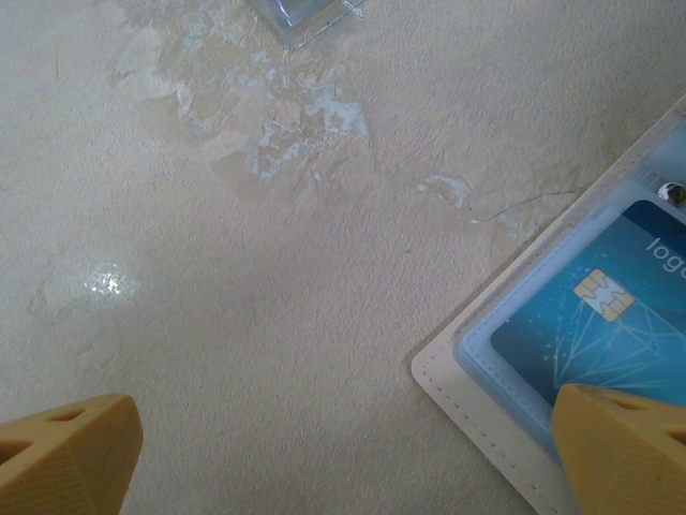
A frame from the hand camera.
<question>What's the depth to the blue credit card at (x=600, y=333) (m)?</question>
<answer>Roughly 0.098 m from the viewpoint.</answer>
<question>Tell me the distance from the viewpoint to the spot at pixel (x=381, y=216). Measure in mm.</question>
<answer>That's 127 mm.</answer>
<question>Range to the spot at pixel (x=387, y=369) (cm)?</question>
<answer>Maybe 11.5 cm.</answer>
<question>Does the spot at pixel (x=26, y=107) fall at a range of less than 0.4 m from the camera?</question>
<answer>yes</answer>
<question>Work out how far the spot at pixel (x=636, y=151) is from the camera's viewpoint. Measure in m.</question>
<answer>That's 0.114 m.</answer>
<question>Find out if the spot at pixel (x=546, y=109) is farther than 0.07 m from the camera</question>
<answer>yes</answer>
